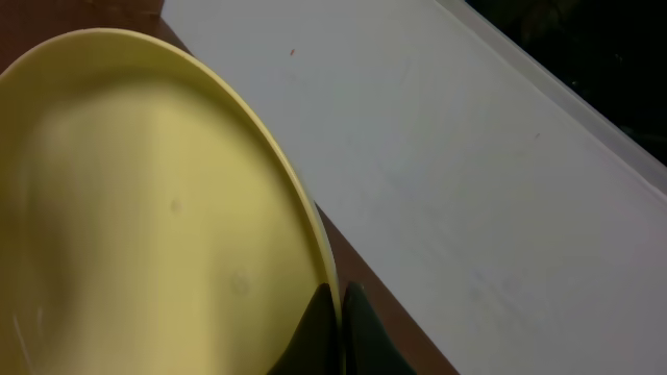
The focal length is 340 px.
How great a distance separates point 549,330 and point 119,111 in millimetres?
530

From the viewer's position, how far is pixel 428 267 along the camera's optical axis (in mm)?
512

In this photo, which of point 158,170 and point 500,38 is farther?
point 500,38

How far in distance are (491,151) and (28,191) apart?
44.9 centimetres

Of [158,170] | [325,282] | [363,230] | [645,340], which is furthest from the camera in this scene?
[363,230]

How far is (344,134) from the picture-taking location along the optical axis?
54.2cm

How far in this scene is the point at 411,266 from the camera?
527mm

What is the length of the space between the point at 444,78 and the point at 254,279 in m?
0.418

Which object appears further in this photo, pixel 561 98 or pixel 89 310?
pixel 561 98

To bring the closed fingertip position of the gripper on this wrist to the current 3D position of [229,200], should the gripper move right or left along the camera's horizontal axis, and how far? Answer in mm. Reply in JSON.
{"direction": "left", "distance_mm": 34}

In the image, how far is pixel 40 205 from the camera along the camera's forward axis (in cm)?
13.4

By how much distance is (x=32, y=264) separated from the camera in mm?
138

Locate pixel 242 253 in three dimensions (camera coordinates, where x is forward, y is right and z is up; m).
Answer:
(0.113, -0.029, -0.022)

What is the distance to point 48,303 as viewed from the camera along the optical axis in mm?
138

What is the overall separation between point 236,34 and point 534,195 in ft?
1.819

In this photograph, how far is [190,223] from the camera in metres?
0.120

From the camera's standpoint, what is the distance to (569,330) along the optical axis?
16.85 inches

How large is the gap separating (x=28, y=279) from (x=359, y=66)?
0.459 metres

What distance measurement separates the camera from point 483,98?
0.430m

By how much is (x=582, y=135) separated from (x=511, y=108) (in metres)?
0.082

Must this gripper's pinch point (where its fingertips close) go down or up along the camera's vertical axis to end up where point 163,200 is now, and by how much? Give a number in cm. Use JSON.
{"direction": "up", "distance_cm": 3.0}

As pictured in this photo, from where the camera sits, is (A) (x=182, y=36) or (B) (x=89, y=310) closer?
(B) (x=89, y=310)

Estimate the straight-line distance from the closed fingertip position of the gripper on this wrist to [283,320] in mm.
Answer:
22

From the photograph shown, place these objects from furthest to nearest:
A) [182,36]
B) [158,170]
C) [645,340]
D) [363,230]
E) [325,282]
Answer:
1. [182,36]
2. [363,230]
3. [645,340]
4. [158,170]
5. [325,282]

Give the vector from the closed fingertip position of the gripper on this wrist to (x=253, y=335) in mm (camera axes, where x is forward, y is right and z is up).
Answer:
(18, -26, -16)

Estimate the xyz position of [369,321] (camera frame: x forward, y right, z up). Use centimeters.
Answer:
(6.9, 0.8, -2.8)

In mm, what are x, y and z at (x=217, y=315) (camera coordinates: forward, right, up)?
(118, -40, -45)
